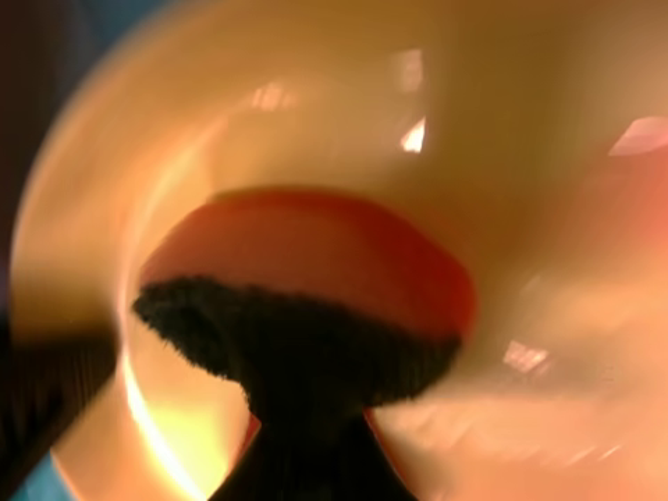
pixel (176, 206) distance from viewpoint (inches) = 3.7
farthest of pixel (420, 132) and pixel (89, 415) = pixel (89, 415)
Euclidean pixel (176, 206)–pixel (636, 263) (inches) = 3.4
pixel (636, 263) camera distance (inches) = 3.0
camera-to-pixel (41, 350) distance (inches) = 3.3
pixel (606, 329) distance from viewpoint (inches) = 3.2
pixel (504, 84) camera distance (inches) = 2.7
